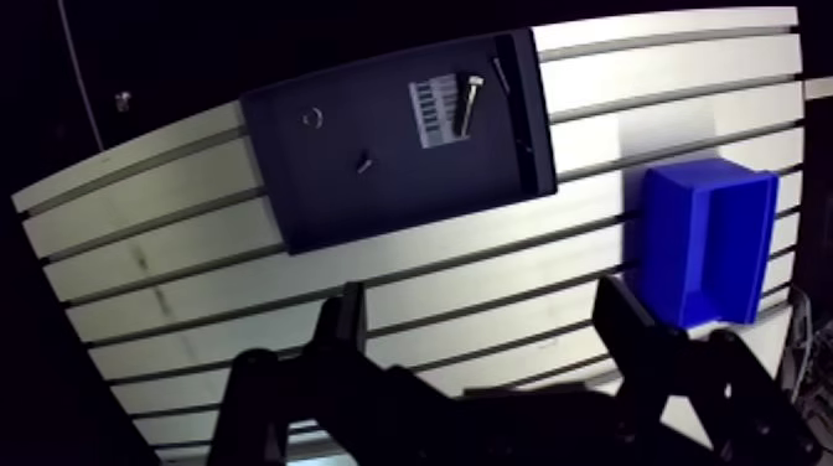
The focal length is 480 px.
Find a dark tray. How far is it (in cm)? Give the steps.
Location: (336, 118)
Opposite edges: (262, 172), (544, 107)
Size in pixels = sqrt((544 - 262)^2 + (172 - 107)^2) = 289 px
Actual size ≈ 20.7 cm
Depth = focal length * actual size / size in pixels = 480 * 20.7 / 289 = 34.4 cm
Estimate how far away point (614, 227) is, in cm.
39.2
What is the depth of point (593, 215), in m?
0.39
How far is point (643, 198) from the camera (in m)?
0.38
